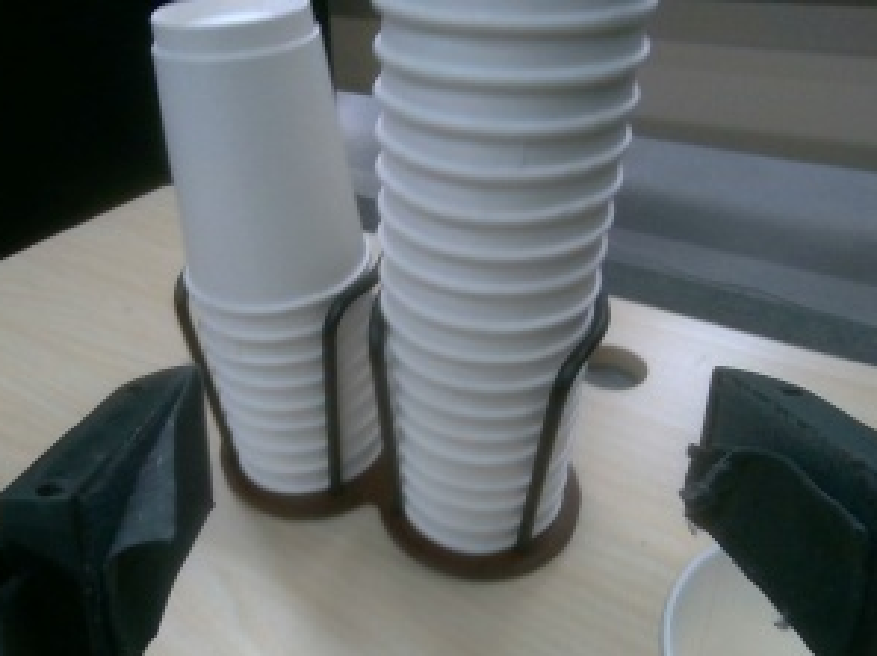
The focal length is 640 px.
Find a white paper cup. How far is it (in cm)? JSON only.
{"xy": [252, 128], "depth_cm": 23.5}
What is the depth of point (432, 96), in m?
0.195
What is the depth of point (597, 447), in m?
0.376
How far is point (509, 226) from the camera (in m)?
0.205
